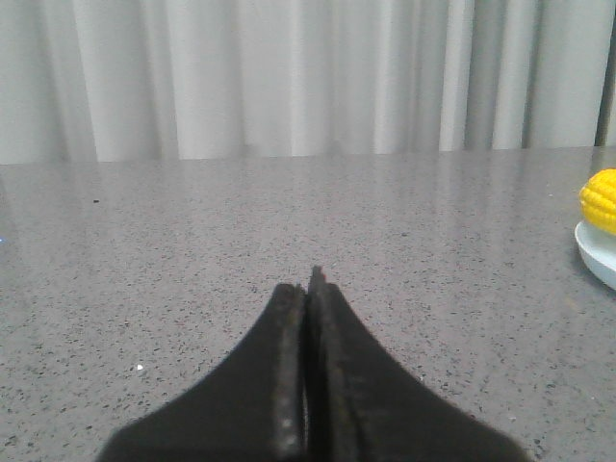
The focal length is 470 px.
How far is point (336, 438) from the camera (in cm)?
6.9
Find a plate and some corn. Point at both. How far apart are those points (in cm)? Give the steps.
Plate: pixel (595, 243), depth ≈ 37.4 cm
Corn: pixel (598, 196), depth ≈ 36.5 cm
Difference across the image ≈ 3.6 cm
Depth difference = 37.4 - 36.5 = 0.9 cm
Total distance = sqrt(difference across the image^2 + depth difference^2) = sqrt(3.6^2 + 0.9^2) = 3.7 cm
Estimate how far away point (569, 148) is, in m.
0.738
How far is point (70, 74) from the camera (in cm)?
71.0
